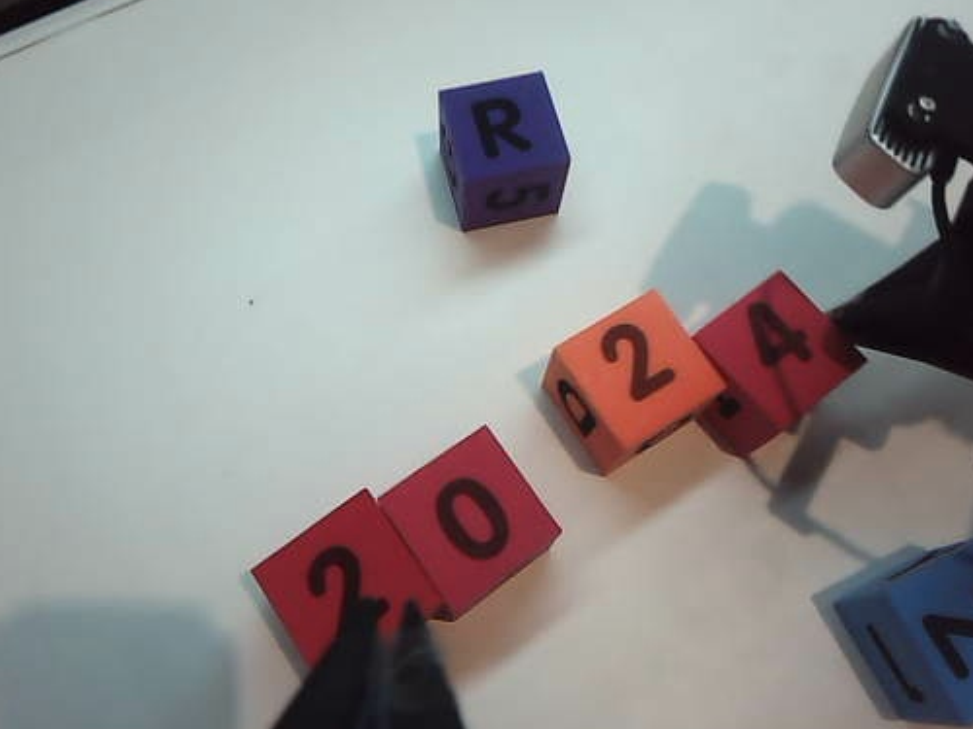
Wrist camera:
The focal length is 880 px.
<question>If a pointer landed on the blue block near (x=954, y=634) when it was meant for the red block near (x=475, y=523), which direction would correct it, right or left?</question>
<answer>Left</answer>
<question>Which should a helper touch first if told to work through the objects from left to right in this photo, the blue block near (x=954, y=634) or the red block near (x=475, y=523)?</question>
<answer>The red block</answer>
